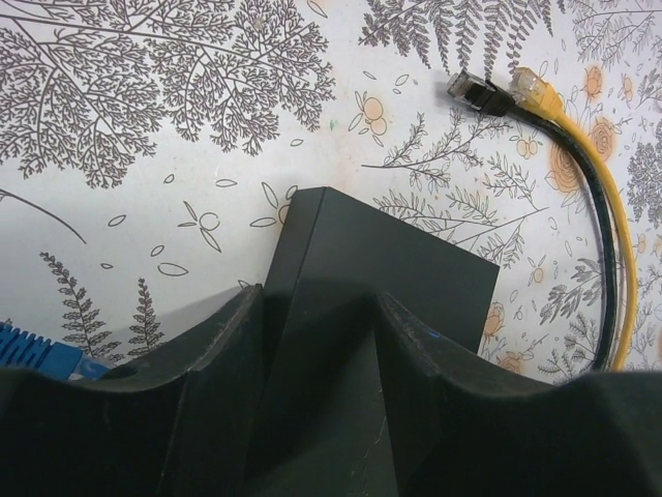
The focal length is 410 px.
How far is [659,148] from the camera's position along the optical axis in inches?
12.35

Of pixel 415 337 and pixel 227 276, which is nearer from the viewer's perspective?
pixel 415 337

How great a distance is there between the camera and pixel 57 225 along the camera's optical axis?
4.75 inches

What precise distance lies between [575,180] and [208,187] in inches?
9.21

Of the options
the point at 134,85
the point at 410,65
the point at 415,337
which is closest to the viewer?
the point at 415,337

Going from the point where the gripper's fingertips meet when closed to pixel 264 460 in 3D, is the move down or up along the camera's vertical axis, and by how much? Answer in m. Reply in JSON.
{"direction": "down", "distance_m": 0.050}

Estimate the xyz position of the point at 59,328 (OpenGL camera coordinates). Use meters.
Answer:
(-0.081, -0.023, -0.123)

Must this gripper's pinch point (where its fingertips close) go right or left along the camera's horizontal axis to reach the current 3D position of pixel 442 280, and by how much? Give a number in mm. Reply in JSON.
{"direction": "right", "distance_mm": 50}

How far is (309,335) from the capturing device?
0.14 m

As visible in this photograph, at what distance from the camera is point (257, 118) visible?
0.15 meters

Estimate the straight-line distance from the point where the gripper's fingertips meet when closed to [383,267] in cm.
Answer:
2.7

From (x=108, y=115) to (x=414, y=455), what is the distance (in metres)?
0.13

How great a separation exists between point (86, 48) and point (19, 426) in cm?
12.4

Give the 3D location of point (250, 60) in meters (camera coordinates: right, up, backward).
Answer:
(-0.026, 0.070, -0.147)

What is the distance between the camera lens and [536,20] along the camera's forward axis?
227mm

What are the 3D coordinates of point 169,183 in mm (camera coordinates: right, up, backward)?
(-52, 23, -136)

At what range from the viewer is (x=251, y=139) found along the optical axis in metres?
0.15

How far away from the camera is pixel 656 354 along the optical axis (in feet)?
1.10

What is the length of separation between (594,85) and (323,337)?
25.5 centimetres

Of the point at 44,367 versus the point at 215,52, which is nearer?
the point at 44,367

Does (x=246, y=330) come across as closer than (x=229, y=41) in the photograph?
Yes

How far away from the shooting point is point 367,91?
17.3 centimetres

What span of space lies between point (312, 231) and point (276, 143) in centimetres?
4.1

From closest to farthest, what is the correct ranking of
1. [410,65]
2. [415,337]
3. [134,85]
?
1. [415,337]
2. [134,85]
3. [410,65]

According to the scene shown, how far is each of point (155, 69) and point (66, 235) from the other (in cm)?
6.0

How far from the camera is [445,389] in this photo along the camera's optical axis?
0.216ft

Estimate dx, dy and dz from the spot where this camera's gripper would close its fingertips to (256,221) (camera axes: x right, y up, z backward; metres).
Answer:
(-0.024, 0.030, -0.003)
